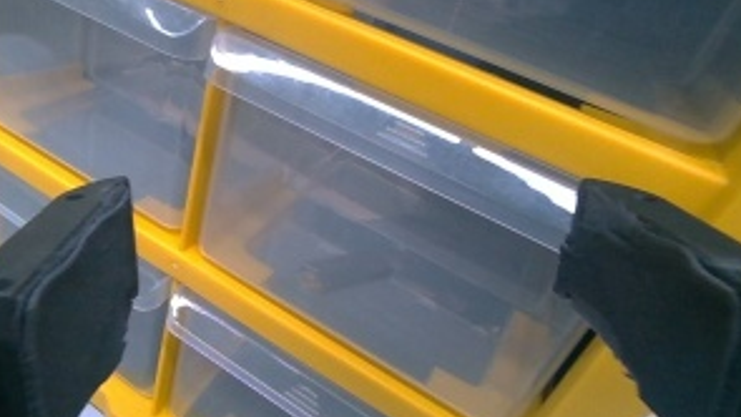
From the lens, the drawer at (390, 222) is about 0.146 m away.
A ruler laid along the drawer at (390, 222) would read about 0.109 m.
